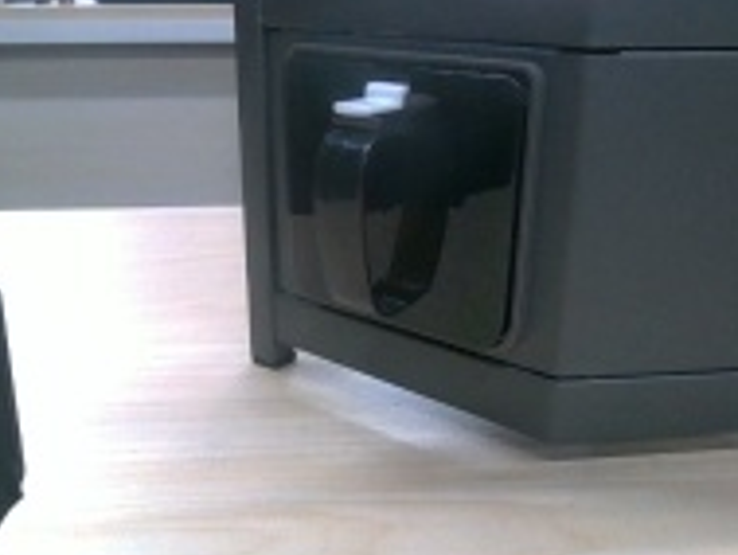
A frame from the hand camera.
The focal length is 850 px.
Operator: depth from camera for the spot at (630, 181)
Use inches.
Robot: 8.3 inches, roughly.
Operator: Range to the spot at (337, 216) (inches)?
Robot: About 8.6 inches from the camera.
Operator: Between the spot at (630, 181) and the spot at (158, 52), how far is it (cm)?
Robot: That's roughly 142.4 centimeters.
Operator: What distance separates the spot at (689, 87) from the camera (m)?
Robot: Maybe 0.205 meters.
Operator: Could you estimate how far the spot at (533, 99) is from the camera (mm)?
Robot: 206 millimeters from the camera.
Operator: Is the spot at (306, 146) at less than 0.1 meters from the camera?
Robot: No.
